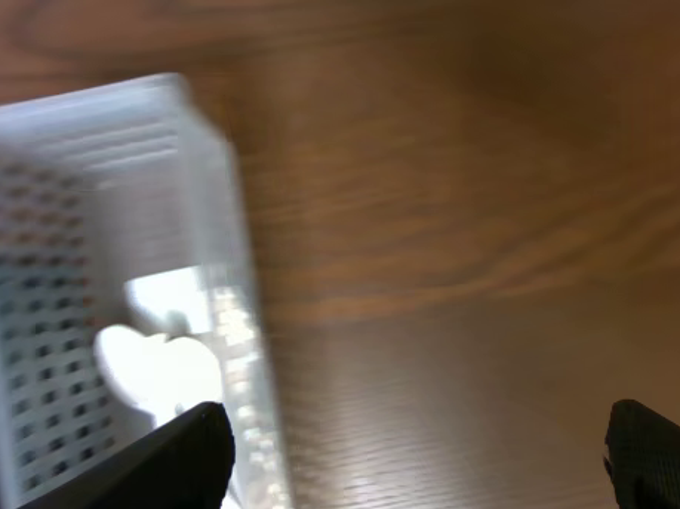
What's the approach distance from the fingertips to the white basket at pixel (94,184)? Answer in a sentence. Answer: The approach depth from the fingertips to the white basket is about 253 mm.
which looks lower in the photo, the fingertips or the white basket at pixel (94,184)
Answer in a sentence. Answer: In the photo, the fingertips appear lower than the white basket at pixel (94,184).
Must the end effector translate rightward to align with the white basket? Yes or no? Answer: No.
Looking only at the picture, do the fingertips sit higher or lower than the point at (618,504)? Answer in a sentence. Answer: In the picture, the fingertips appear higher than the point at (618,504).
